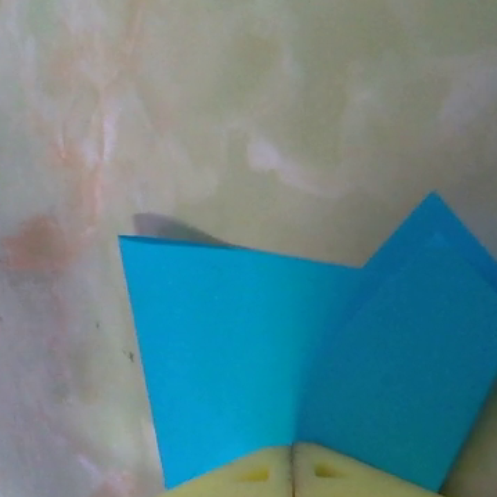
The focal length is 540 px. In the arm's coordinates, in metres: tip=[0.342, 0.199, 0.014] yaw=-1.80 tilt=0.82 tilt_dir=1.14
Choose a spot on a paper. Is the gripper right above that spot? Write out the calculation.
Paper: pixel (237, 341)
Spot straight below the gripper: (304, 461)
Error right in the picture ≈ -0.012 m
Error up in the picture ≈ 0.021 m
Picture right, in the arm's axes = (cos(yaw), sin(yaw)) = (cos(-1.80), sin(-1.80)) = (-0.227, -0.974)
Picture up, in the arm's axes = (-sin(yaw), cos(yaw)) = (0.974, -0.227)
Move = error right × picture right + error up × picture up = -0.012 × (-0.227, -0.974) + 0.021 × (0.974, -0.227) = (0.023, 0.007) m
Goal = tip + move = (0.342, 0.199) + (0.023, 0.007) = (0.365, 0.206) m
Length of the move = √(0.023² + 0.007²) = 0.024 m
Lined up (within 0.02 m)? 0.024 ≥ 0.02, so no
